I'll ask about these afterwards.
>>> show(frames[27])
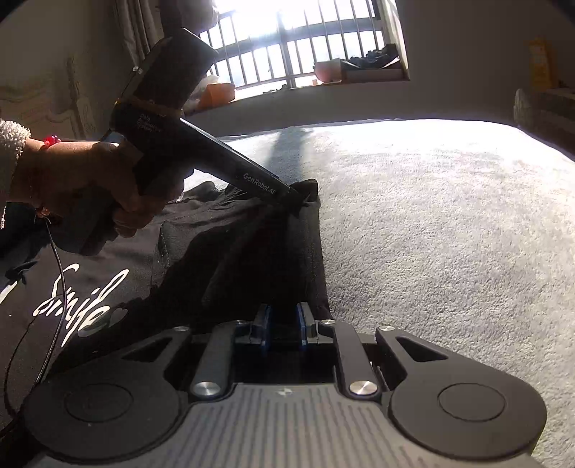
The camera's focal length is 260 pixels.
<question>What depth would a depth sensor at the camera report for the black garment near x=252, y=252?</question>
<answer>182 mm</answer>
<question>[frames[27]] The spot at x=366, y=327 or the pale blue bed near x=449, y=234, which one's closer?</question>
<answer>The spot at x=366, y=327</answer>
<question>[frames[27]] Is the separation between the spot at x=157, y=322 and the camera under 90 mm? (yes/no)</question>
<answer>No</answer>
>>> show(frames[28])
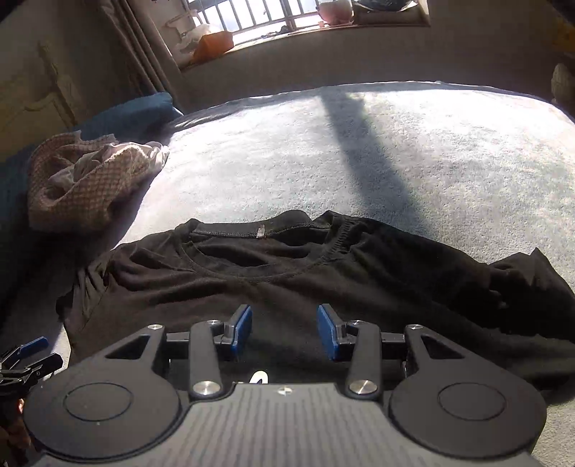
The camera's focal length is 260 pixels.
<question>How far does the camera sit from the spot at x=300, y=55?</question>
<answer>1109 mm</answer>
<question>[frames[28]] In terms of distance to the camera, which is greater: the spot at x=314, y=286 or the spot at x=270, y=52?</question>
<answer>The spot at x=270, y=52</answer>
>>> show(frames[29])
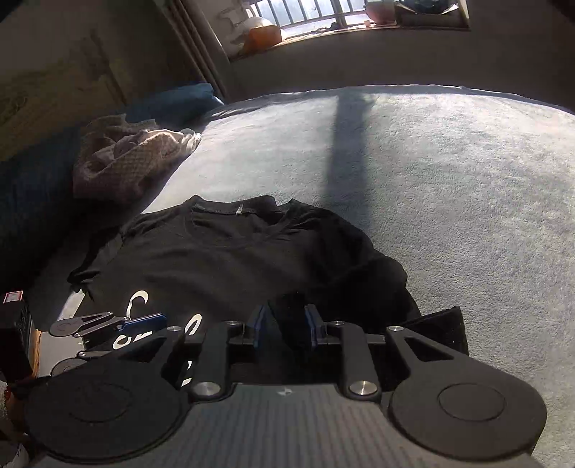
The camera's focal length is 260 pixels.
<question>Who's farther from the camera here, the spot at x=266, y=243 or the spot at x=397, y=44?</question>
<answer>The spot at x=397, y=44</answer>
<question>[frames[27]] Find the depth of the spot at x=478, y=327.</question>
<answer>108 mm</answer>
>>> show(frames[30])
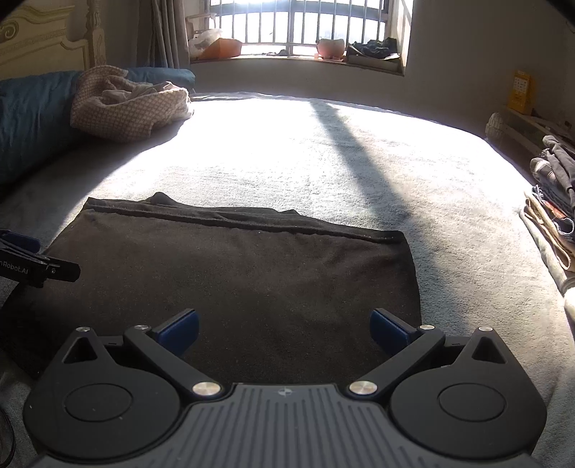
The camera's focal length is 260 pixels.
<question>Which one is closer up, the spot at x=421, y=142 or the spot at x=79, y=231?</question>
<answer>The spot at x=79, y=231</answer>
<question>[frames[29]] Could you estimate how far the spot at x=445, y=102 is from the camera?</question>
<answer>445 mm</answer>
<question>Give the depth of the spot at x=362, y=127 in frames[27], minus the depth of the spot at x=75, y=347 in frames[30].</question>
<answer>527 mm</answer>
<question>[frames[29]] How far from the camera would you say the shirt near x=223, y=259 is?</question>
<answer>317 mm</answer>
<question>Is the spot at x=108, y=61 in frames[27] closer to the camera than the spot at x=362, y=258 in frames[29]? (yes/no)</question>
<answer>No</answer>
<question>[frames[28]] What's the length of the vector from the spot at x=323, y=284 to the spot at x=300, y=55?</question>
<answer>1326 mm</answer>
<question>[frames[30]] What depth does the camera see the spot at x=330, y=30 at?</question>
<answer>1665 mm</answer>
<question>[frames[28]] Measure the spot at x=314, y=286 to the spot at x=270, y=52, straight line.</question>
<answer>1376 mm</answer>
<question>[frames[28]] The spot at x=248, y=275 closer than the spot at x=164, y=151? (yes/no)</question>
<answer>Yes</answer>
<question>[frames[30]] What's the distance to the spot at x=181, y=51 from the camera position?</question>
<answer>1313 mm</answer>
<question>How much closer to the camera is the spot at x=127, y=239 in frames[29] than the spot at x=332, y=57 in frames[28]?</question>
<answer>633 mm</answer>
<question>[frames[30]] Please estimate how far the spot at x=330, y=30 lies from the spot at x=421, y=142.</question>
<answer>1859 mm</answer>
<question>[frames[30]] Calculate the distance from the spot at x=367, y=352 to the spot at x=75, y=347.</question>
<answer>203 mm</answer>
